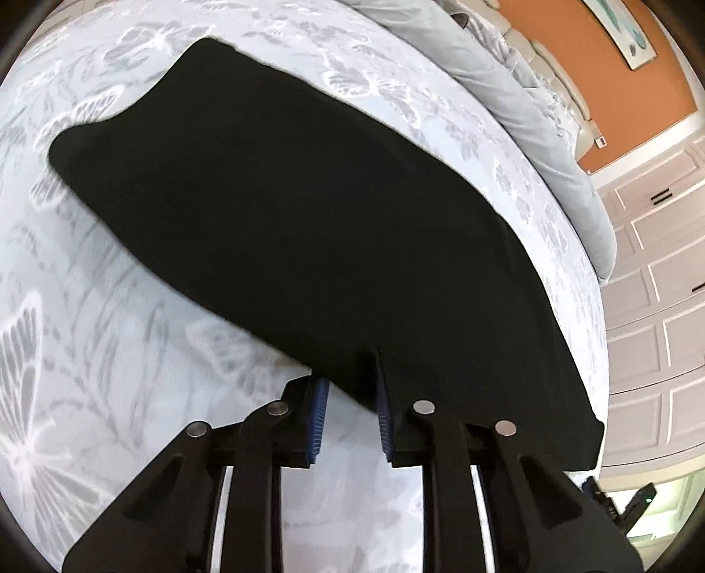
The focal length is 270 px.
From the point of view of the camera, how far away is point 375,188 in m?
0.175

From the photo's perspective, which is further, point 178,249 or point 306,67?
point 306,67

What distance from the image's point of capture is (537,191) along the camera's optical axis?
1.770 feet

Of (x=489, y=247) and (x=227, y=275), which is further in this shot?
(x=489, y=247)

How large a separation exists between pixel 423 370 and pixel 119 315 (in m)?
0.173

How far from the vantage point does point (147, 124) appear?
0.352 feet

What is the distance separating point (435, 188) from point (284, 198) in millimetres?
127

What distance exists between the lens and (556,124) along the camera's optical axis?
2.673ft

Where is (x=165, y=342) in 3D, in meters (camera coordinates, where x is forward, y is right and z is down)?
(0.105, -0.088, 0.026)

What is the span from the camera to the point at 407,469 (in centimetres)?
14.7

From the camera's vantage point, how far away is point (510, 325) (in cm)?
21.9

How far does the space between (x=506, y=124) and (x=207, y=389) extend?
2.879 feet

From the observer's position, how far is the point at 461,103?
45.9 centimetres

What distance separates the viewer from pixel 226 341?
121mm

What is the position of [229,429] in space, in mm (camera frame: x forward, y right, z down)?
(69, -37, 44)

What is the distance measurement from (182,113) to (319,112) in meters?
0.098

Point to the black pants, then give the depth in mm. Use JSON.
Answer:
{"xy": [308, 211], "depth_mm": 146}

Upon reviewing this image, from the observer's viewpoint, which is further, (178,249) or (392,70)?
(392,70)
